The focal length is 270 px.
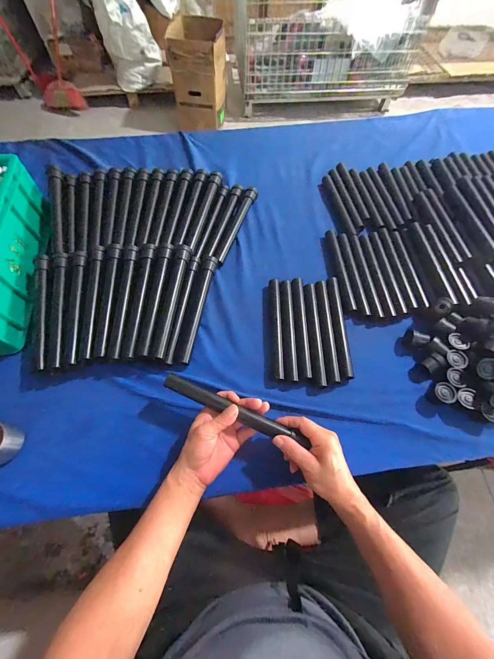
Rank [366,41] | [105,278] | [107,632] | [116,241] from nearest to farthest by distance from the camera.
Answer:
[107,632] < [105,278] < [116,241] < [366,41]

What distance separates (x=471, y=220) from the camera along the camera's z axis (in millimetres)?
605

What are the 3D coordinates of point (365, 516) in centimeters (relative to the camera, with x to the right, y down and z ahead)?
(15.5, 24.4, 35.6)

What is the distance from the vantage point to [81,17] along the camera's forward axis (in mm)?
1749

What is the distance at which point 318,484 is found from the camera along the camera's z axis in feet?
1.230

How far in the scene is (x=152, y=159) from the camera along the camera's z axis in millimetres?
787

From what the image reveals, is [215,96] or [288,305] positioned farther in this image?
[215,96]

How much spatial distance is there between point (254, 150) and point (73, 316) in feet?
2.180

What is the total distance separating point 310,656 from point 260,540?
240 mm

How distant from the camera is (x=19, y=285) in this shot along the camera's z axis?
54.0 centimetres

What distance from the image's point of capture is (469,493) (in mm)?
975

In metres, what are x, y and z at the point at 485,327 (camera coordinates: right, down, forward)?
(0.423, -0.003, 0.483)

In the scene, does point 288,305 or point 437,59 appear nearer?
point 288,305

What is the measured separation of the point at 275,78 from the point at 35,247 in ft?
6.424

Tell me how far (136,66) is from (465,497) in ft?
9.493

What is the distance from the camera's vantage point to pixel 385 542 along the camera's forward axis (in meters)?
0.340

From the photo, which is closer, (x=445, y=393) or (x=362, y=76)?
(x=445, y=393)

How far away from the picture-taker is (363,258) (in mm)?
610

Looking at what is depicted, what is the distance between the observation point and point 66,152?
0.768 meters

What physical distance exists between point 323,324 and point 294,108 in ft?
7.028

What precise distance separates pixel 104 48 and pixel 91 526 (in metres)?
2.723

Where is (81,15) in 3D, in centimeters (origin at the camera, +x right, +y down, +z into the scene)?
(-105.8, -200.5, 174.4)

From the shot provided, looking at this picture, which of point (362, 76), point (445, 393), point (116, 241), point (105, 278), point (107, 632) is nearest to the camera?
point (107, 632)
